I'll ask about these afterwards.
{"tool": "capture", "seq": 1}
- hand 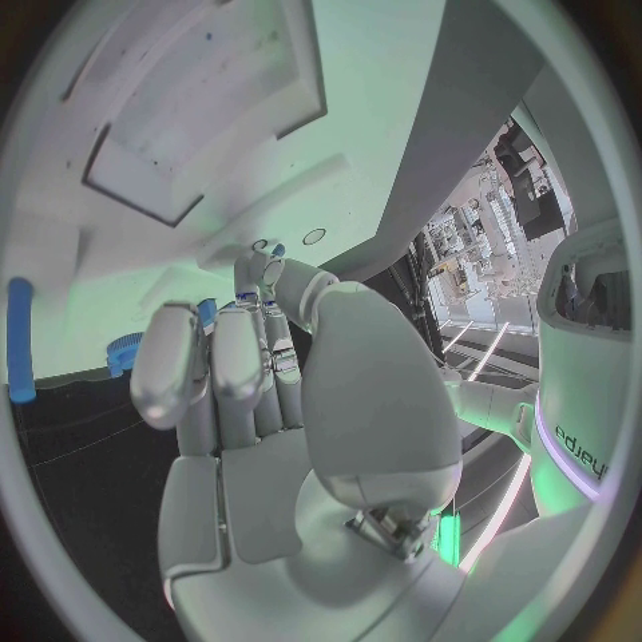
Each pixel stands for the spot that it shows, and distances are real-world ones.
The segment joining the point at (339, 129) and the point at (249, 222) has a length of 7 centimeters.
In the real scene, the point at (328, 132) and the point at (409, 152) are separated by 8 centimeters, point to point.
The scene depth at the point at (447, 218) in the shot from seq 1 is 251 centimeters.
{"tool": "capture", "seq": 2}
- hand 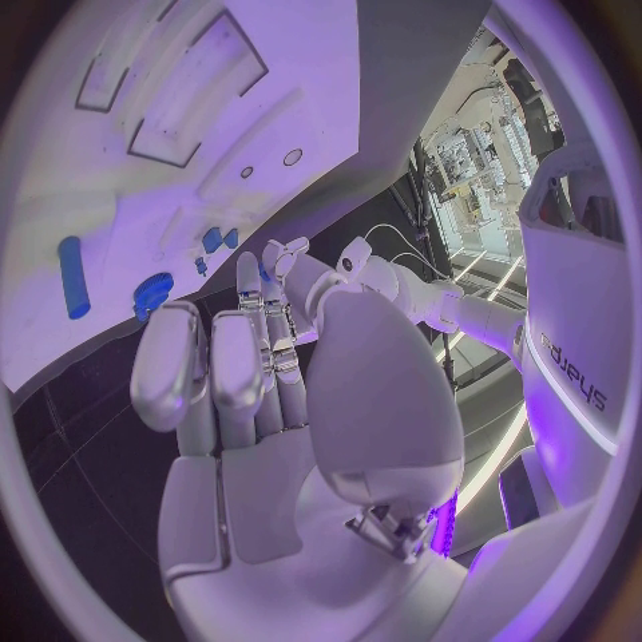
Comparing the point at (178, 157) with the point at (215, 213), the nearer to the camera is the point at (178, 157).
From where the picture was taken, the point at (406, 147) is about 29 centimeters away.
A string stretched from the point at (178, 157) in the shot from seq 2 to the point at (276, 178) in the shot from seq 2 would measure 13 centimeters.
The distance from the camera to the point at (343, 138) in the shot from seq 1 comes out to 8 centimeters.
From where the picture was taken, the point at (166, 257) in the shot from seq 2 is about 17 centimeters away.
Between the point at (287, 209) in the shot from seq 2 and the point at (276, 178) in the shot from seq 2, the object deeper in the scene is the point at (287, 209) in the shot from seq 2.
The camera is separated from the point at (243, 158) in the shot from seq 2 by 12 centimeters.
